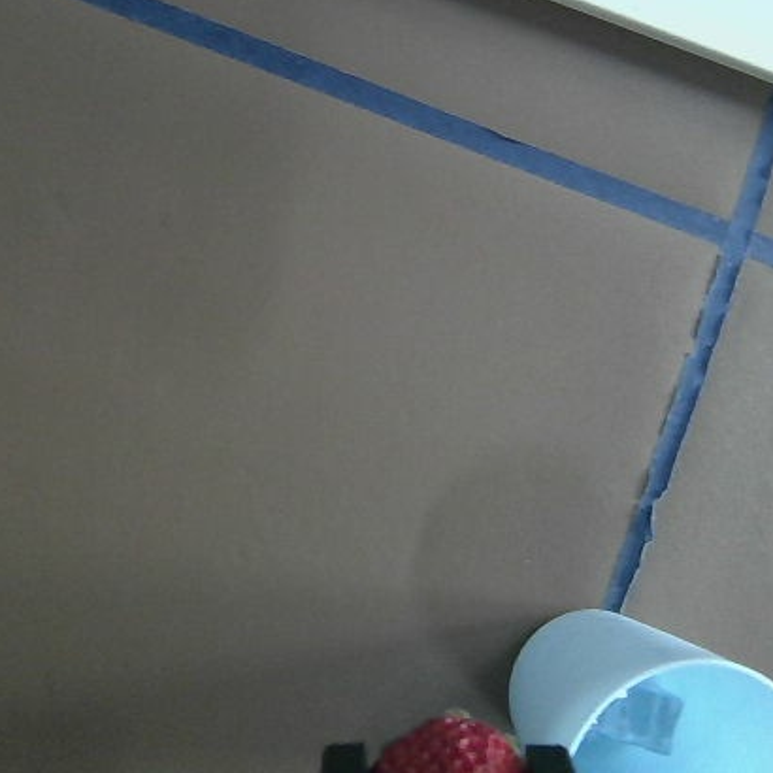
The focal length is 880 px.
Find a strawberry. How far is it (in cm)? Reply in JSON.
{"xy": [449, 743], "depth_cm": 15.6}
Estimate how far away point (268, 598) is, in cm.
30.2
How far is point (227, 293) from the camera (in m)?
0.303
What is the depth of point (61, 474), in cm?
29.4
